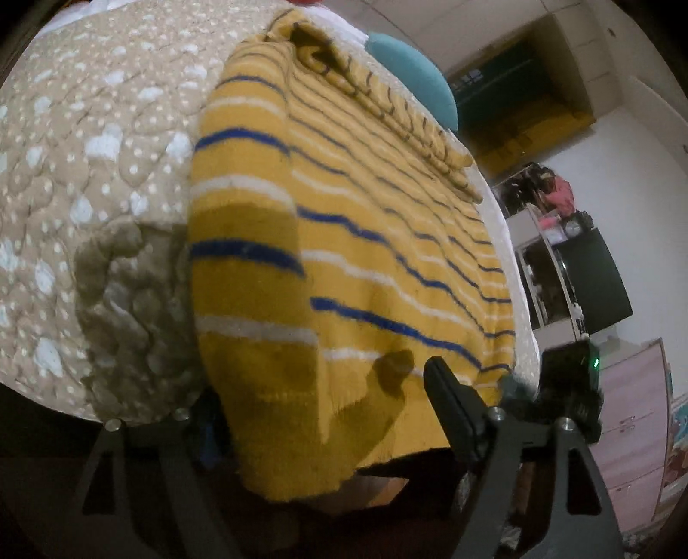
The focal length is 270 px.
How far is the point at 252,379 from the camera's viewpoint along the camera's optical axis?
6.7 cm

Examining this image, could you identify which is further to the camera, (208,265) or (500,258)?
(500,258)

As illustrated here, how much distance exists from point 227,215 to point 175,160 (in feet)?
0.13

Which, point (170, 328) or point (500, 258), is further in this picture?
point (500, 258)

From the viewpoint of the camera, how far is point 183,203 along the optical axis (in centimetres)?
7.6

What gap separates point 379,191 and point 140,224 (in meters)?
0.14

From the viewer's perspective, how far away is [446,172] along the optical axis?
0.32m

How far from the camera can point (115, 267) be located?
0.06 m

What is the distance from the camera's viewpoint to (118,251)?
0.07m

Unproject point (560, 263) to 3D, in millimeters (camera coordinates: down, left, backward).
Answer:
(-166, -1512, -1338)

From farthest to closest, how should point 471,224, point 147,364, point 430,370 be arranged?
point 471,224 → point 430,370 → point 147,364

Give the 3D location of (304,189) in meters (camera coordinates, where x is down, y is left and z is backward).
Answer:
(-0.045, 0.016, -0.114)

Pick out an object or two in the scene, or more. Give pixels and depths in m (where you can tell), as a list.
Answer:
- teal pillow (413, 81): 0.628 m
- yellow sweater (365, 258): 0.125 m
- television (602, 280)

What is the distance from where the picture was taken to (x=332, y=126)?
17.3cm

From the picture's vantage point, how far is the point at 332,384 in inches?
3.70

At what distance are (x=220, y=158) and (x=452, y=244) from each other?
0.21 metres

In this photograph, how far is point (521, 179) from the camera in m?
1.84

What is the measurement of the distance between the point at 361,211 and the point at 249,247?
0.08 m
